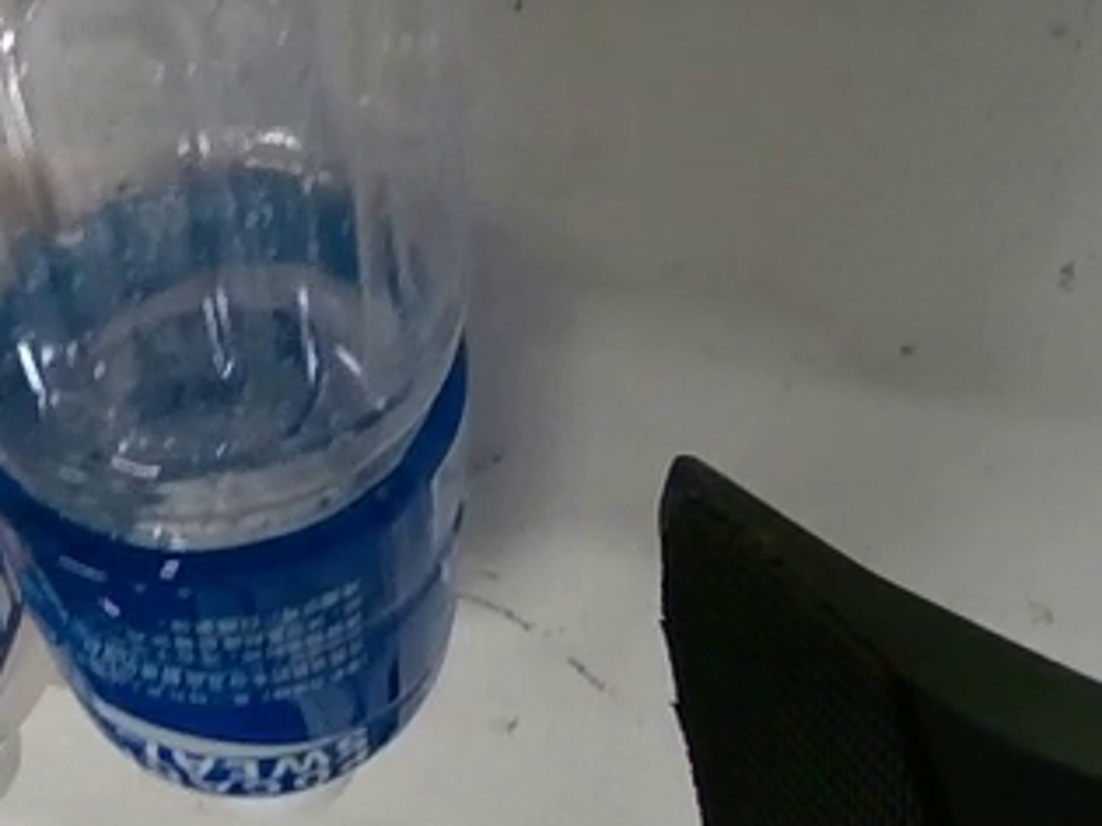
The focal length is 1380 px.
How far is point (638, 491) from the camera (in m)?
0.217
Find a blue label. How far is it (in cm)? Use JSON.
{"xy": [243, 670], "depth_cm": 16.5}
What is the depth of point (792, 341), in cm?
18.9
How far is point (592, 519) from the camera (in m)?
0.224
